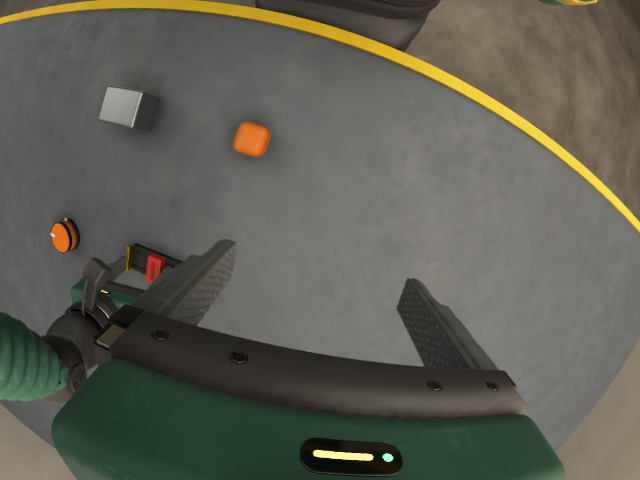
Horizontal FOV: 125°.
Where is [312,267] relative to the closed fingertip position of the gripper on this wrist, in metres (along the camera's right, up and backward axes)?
(-0.012, -0.020, -0.284)

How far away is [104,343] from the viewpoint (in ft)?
0.208

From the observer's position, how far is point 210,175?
427 millimetres

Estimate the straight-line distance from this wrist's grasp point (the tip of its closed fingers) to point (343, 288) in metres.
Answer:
0.301

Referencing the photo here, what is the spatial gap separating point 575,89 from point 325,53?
5.874 ft

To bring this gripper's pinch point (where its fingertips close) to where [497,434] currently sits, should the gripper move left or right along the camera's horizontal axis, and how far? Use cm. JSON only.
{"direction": "right", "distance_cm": 4.1}

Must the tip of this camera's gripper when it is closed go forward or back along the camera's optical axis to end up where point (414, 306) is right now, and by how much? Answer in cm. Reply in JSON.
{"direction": "back", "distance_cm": 2.2}

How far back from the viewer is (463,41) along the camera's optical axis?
3.543 feet

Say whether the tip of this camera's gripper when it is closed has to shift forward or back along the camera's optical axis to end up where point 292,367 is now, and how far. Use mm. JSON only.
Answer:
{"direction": "back", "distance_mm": 119}

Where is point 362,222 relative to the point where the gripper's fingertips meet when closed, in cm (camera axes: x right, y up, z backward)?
(6.6, 5.1, -26.5)

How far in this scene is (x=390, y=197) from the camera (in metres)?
0.439

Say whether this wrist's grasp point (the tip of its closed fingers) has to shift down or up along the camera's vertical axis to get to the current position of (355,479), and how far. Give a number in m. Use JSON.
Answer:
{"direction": "down", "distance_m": 0.016}

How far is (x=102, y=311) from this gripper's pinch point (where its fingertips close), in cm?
27.6

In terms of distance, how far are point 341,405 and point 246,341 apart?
29 mm

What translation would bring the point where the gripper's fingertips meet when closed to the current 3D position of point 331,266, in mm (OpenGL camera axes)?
(18, -19, -283)

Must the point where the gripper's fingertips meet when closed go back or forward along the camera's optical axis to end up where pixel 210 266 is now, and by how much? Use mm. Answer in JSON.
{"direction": "back", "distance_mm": 51}

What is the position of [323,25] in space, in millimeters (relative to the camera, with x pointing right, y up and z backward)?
(5, 327, -363)

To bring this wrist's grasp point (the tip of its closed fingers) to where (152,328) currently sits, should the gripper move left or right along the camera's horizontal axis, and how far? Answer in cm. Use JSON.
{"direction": "left", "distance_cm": 4.2}

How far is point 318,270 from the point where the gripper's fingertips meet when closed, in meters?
0.286

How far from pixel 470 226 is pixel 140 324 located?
0.494m
